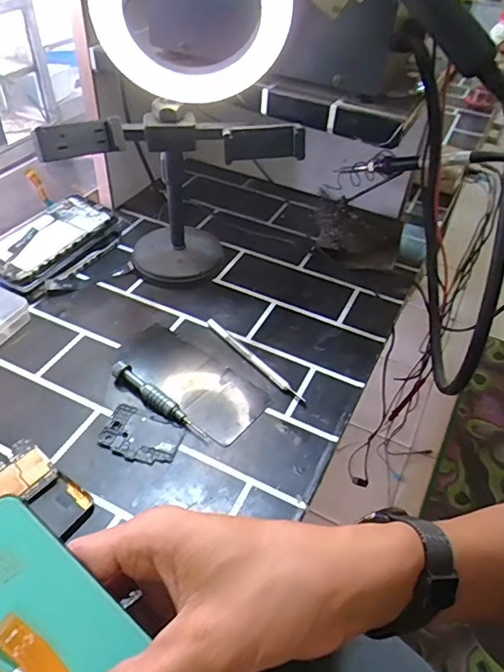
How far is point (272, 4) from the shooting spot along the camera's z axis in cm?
39.2

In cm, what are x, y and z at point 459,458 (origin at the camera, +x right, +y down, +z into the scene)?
(55.2, 32.6, 134.3)

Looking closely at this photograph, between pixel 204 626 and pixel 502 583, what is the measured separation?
0.166 m

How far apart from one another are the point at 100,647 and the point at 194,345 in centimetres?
33.6

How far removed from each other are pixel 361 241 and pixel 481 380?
1.184 metres

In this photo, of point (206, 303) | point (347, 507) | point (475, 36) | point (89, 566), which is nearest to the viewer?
point (89, 566)

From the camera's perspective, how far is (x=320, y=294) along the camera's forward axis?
0.582 metres

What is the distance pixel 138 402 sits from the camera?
1.493 feet

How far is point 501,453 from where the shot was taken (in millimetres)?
1401

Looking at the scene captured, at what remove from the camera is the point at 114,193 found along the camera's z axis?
2.200ft

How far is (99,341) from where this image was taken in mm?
507

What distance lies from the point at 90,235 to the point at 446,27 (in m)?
0.406

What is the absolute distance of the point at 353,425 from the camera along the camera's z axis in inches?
55.99

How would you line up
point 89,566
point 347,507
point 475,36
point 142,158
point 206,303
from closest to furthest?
point 89,566
point 475,36
point 206,303
point 142,158
point 347,507

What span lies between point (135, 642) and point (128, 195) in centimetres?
57.4

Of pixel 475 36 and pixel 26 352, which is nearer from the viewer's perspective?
pixel 475 36

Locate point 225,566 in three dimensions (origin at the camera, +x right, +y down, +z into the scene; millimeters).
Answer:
(-10, 89, 194)

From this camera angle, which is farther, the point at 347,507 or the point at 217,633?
the point at 347,507

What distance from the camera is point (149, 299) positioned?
0.558 m

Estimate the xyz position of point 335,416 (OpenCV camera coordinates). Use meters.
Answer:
(0.076, 0.073, 0.459)

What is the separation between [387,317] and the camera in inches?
21.95

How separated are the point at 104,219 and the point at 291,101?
264 millimetres
